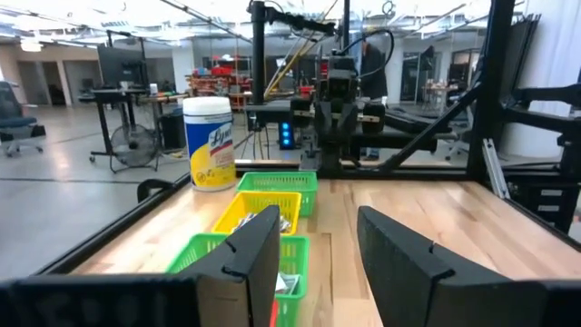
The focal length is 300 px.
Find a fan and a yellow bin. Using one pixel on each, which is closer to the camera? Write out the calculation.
Fan: at (133, 141), depth ≈ 361.5 cm
Yellow bin: at (249, 203), depth ≈ 58.9 cm
Depths: 58.9 < 361.5
Closer: yellow bin
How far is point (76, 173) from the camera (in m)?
3.488
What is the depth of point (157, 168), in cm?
357.4
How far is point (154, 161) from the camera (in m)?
3.676
